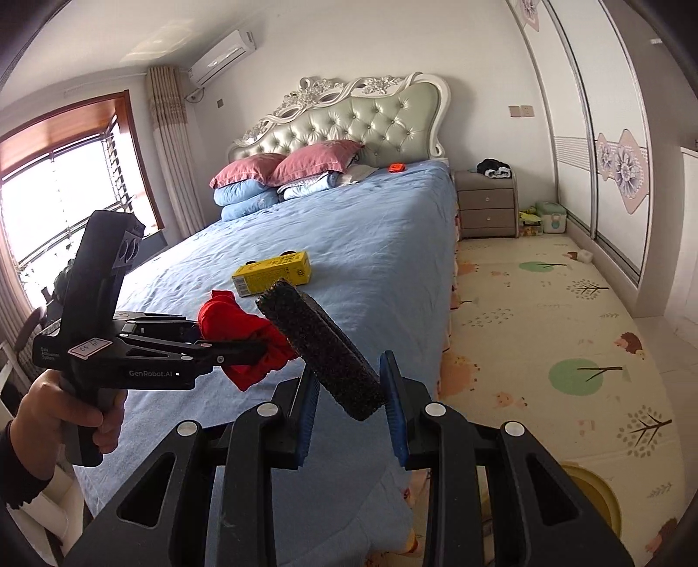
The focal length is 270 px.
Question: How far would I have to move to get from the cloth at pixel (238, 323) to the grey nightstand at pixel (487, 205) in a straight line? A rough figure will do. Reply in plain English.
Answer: They're about 68 in apart.

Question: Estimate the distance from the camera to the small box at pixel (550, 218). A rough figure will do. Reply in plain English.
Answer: Depth: 55 in.

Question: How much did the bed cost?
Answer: I can't tell the bed's price from a photo.

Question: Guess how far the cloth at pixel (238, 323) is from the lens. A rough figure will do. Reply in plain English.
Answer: I'd estimate 8 in.

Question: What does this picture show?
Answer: It shows a bedroom with a large bed, a wardrobe and a patterned floor mat, with a black gripper holding a dark block in front while a person's hand works a second gripper holding something red.

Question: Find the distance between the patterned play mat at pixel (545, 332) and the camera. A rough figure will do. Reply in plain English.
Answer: It's about 31 in away.

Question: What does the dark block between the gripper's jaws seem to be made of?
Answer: It seems to be made of a rough, porous foam or sponge-like material.

